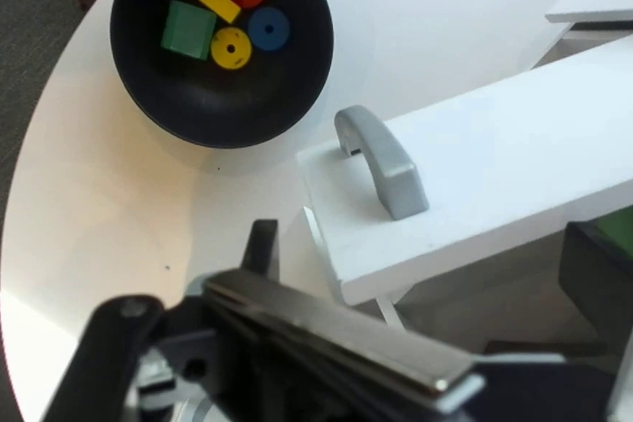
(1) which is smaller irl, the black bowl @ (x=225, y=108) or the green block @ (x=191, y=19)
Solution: the green block
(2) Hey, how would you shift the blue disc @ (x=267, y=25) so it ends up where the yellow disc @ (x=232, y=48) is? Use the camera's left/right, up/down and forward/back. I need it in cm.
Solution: left: 3.1 cm, down: 1.9 cm and forward: 0.4 cm
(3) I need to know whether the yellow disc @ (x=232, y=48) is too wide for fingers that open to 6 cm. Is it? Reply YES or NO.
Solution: NO
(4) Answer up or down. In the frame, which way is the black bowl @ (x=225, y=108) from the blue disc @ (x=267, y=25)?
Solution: down
